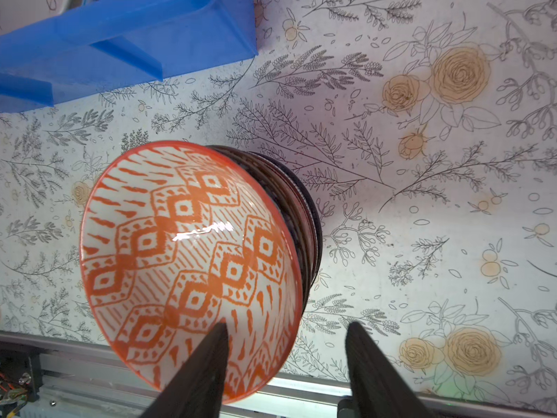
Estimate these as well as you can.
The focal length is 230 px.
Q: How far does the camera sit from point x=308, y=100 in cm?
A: 20.2 cm
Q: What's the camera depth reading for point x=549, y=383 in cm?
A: 17.3 cm
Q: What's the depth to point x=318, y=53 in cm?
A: 19.5 cm
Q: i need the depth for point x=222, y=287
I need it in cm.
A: 16.3 cm
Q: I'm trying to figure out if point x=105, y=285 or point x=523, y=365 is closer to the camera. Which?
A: point x=105, y=285
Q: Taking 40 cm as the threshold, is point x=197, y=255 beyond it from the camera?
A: no
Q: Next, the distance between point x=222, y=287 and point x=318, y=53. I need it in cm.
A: 19.1 cm
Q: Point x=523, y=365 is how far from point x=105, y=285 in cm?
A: 29.7 cm
